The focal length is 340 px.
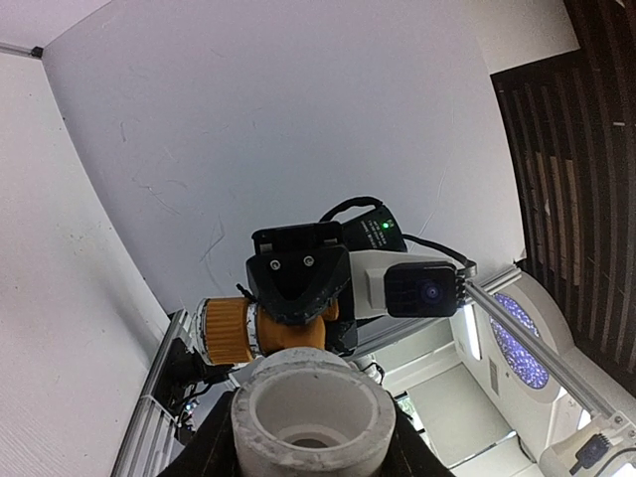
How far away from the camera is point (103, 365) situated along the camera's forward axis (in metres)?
0.464

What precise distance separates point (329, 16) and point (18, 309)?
778mm

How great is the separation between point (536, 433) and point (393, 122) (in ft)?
14.549

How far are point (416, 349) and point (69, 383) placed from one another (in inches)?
208.42

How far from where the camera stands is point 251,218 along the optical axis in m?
0.751

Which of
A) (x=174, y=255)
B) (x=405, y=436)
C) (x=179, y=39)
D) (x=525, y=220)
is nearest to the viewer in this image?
(x=405, y=436)

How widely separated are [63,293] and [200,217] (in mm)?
357

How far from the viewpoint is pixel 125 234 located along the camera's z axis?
2.322ft

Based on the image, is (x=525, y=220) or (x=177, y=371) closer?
(x=177, y=371)

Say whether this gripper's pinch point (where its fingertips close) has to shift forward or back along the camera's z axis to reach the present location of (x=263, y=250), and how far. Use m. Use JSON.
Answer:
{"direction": "forward", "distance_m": 0.142}

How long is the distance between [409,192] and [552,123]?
5.535 feet

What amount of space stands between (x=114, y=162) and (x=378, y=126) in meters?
0.598

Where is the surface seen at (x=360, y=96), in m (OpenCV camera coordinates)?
(0.110, -0.294, 0.689)

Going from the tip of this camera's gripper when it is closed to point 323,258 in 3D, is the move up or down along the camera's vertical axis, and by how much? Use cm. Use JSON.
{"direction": "up", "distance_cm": 3.5}

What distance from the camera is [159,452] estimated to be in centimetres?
46.2

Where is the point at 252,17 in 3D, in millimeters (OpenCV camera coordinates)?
(-121, -457, 614)

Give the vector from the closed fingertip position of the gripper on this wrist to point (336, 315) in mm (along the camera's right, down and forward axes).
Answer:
(18, 4, 127)

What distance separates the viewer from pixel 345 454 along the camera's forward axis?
0.185 ft

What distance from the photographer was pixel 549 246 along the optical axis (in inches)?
87.26

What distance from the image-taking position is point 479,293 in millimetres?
808

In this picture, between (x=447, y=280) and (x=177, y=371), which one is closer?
(x=447, y=280)

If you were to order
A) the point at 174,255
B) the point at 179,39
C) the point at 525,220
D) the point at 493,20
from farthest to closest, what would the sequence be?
the point at 525,220 > the point at 493,20 > the point at 174,255 > the point at 179,39

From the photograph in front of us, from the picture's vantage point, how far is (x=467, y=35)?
2.162ft

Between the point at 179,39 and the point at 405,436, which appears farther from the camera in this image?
the point at 179,39

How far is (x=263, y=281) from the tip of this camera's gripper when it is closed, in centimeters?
10.6

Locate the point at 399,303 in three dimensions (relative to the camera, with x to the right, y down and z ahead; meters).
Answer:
(0.061, 0.048, 0.221)

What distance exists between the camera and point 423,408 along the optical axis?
4.677 meters
